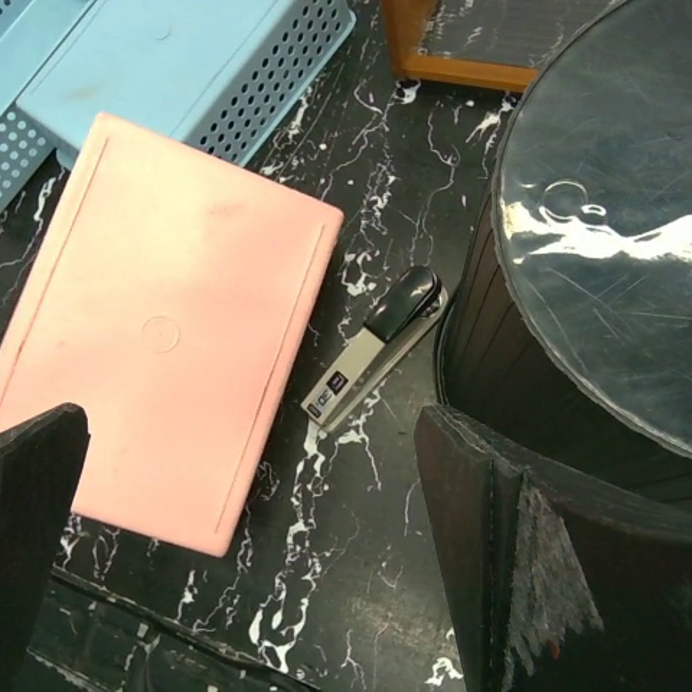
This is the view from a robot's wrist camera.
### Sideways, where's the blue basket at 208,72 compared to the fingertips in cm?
Should be 4.7 centimetres left.

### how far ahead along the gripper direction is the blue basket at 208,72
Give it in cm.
Roughly 41.5 centimetres.

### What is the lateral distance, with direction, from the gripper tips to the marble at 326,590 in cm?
Approximately 4.5 centimetres right.

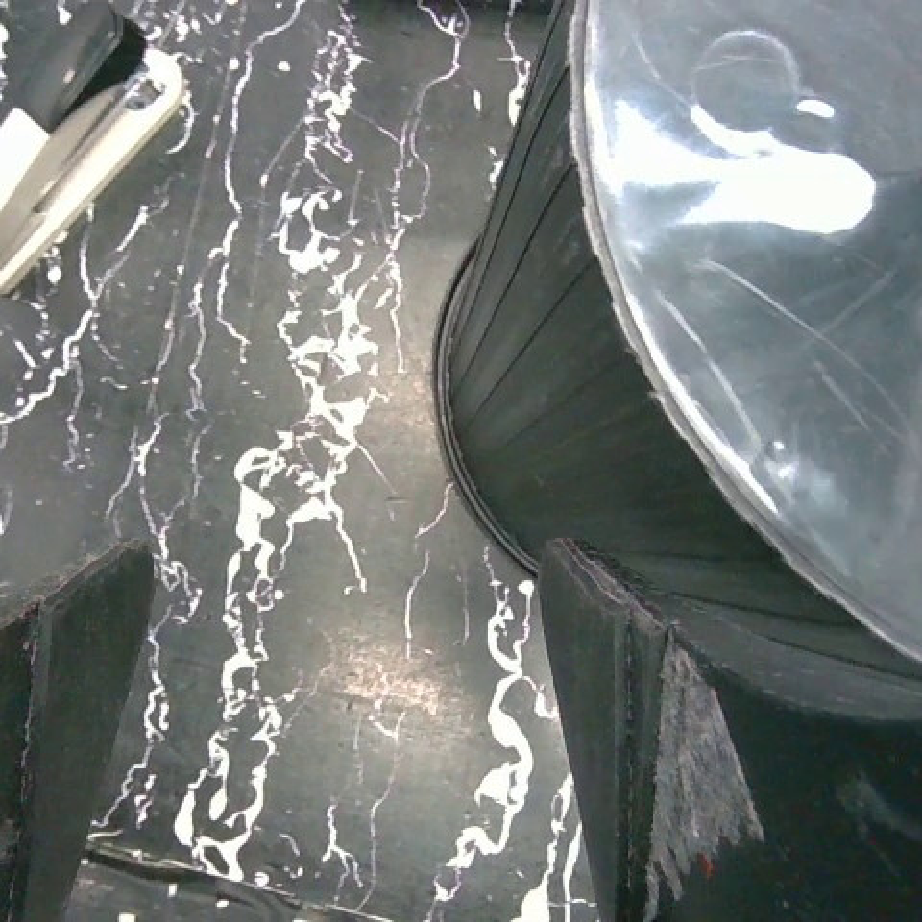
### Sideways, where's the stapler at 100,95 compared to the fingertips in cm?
Should be 12.3 centimetres left.

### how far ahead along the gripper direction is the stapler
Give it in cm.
Roughly 28.4 centimetres.

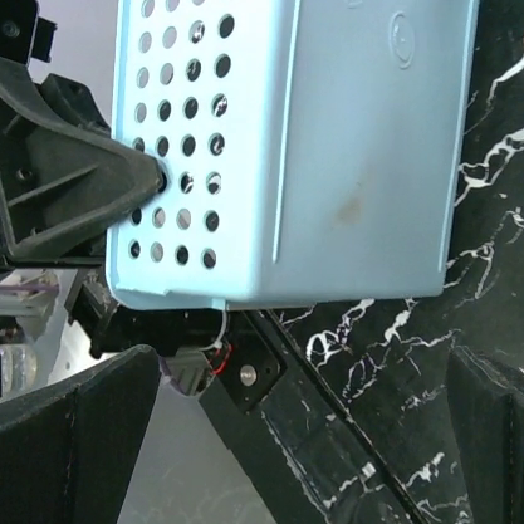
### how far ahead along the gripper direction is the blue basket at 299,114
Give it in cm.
Roughly 9.8 centimetres.

